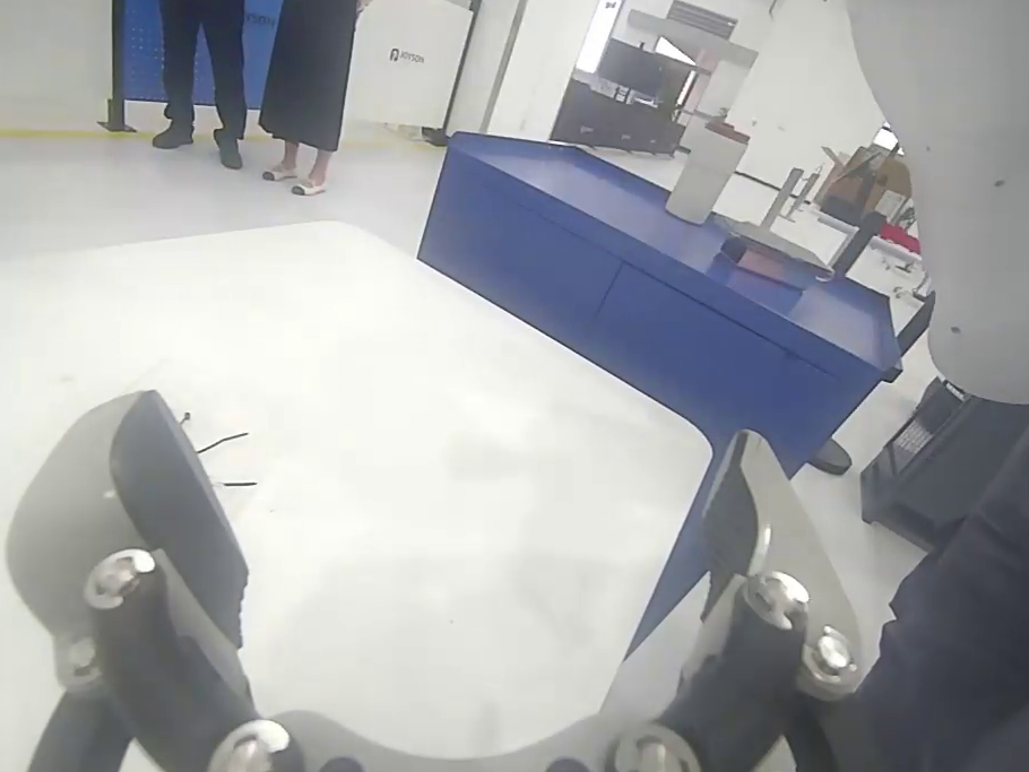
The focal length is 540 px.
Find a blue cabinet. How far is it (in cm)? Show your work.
Position in the image: (641, 288)
Edges: (434, 201), (856, 406)
Span in pixels = sqrt((856 - 434)^2 + (406 - 201)^2) = 469 px
Actual span: about 60.7 cm
Depth = focal length * actual span / span in pixels = 540 * 60.7 / 469 = 69.9 cm
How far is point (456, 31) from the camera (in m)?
4.196
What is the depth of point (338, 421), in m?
0.442
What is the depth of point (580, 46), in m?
4.333
